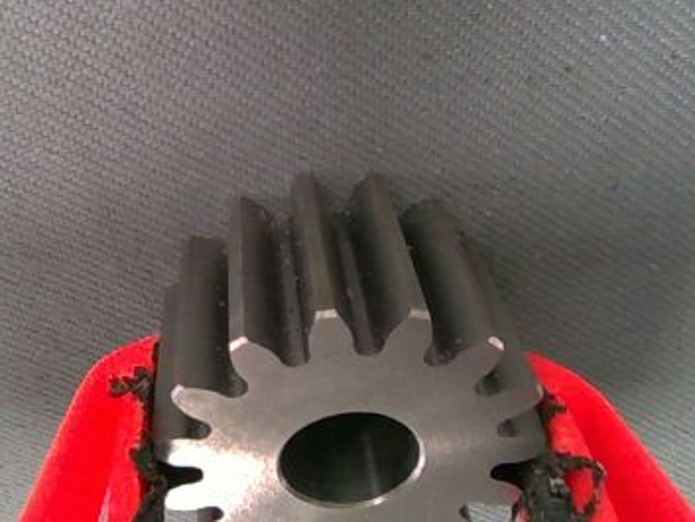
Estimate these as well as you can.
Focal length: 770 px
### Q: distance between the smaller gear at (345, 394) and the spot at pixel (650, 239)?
0.053 m.

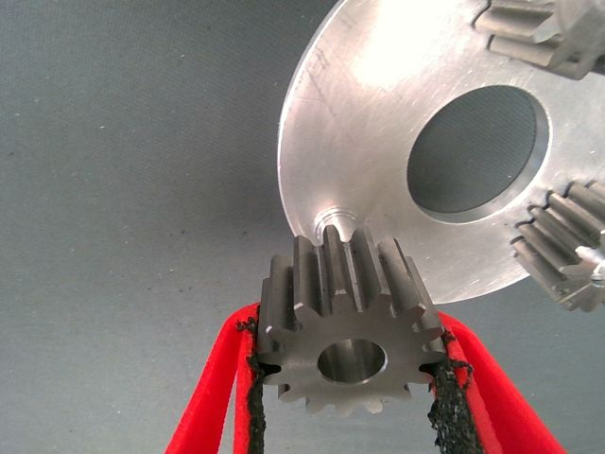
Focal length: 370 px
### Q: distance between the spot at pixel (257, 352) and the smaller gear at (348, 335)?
0.020 m.

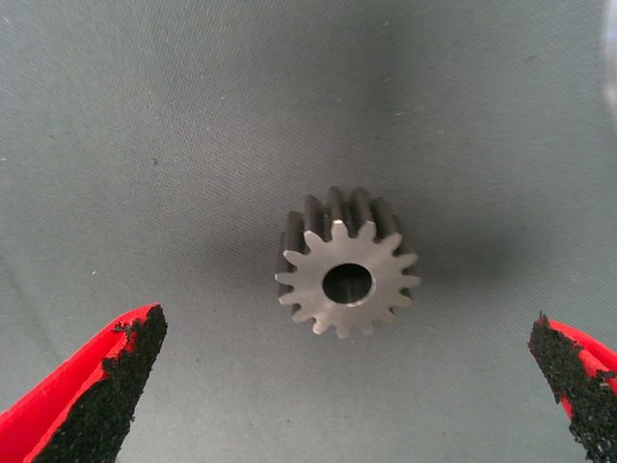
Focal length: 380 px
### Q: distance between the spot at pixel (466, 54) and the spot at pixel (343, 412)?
0.161 m.

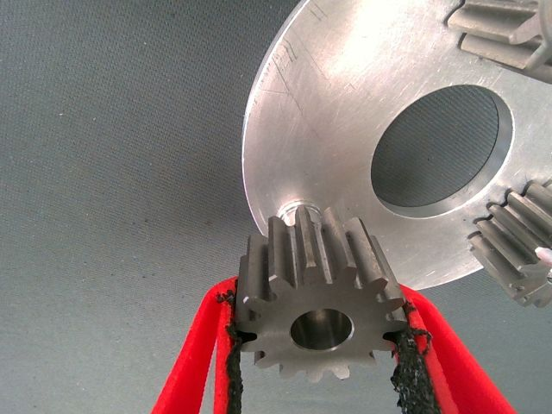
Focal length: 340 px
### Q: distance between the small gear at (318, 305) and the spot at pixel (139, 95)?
0.083 m.

